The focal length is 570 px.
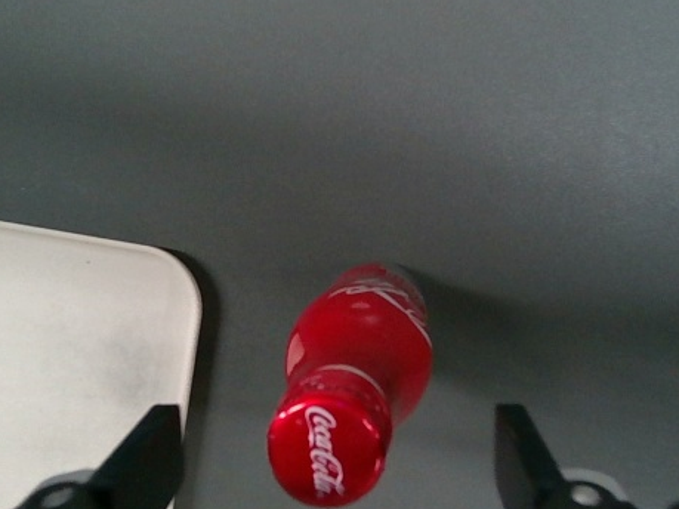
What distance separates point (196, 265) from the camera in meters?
0.32

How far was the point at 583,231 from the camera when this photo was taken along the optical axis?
0.29m

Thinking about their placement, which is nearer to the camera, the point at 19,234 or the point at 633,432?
the point at 633,432

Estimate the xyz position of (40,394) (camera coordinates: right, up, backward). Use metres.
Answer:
(-0.167, -0.078, -0.330)

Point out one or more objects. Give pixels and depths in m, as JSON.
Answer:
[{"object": "tray", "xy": [21, 369], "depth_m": 0.330}, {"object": "coke bottle", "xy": [349, 378], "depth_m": 0.138}]

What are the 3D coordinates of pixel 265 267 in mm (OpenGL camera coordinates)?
(-40, -6, -312)

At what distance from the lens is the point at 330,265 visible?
0.31 meters

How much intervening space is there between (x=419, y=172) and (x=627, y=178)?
109 millimetres

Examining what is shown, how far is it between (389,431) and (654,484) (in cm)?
24.2

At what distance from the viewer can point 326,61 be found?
11.80 inches

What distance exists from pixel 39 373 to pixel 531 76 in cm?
31.5

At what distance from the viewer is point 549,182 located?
0.29 m

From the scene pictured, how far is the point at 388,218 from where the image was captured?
0.30 m

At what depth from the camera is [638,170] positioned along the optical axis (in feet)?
0.94

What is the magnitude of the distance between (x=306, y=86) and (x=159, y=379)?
0.589 feet

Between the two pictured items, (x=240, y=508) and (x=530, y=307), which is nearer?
(x=530, y=307)

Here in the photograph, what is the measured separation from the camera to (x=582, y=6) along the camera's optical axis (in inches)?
11.17

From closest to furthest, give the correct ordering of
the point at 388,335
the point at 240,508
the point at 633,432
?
the point at 388,335 → the point at 633,432 → the point at 240,508
